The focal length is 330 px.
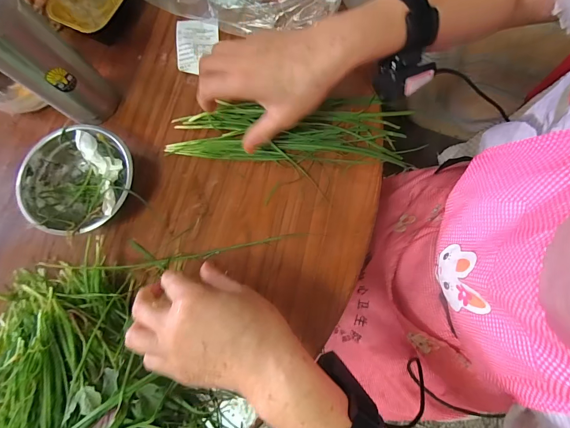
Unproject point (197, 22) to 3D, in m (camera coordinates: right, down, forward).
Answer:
(-0.116, -0.258, 0.456)

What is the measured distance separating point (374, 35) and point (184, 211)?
281 millimetres

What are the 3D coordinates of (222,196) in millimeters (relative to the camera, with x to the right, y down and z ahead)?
(-74, -22, 407)

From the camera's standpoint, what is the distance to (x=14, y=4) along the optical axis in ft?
1.04

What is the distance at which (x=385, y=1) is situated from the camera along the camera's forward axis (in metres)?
0.30

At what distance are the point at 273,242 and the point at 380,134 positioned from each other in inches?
7.34

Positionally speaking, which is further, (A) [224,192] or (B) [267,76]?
(A) [224,192]

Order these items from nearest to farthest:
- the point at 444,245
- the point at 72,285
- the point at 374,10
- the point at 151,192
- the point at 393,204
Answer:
the point at 374,10
the point at 444,245
the point at 72,285
the point at 151,192
the point at 393,204

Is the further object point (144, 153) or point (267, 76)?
point (144, 153)

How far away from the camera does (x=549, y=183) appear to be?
8.71 inches

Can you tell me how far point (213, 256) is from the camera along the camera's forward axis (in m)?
0.38

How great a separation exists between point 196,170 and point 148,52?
18.2 cm

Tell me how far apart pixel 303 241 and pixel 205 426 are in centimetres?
21.3

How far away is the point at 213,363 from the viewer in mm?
260

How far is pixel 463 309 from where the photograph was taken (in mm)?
294

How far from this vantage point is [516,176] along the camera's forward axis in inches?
9.91

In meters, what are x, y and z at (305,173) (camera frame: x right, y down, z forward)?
(0.026, -0.049, 0.395)

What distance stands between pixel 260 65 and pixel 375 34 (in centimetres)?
11.0

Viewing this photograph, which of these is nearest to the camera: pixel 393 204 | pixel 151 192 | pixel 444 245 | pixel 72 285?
pixel 444 245

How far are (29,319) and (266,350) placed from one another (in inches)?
9.69

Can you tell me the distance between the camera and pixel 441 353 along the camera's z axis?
0.45m

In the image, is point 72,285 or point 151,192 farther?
point 151,192

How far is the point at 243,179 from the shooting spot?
0.41 metres
